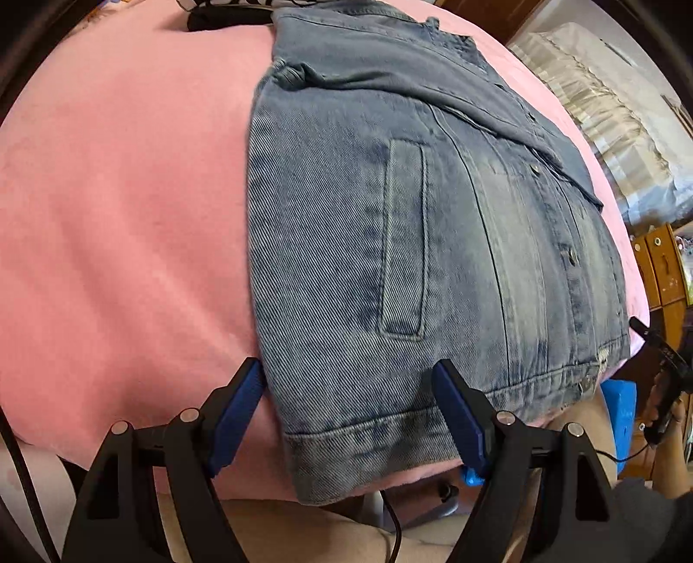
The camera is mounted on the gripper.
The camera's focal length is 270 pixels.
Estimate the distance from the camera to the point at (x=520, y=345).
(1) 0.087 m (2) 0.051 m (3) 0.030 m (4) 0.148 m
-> (4)
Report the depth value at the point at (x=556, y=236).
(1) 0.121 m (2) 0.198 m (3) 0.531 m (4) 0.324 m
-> (2)
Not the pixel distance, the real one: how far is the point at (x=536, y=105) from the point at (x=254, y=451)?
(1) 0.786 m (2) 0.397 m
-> (1)
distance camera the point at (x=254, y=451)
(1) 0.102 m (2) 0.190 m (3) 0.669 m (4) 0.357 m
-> (1)
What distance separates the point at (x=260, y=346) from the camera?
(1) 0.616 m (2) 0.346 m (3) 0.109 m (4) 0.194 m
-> (3)
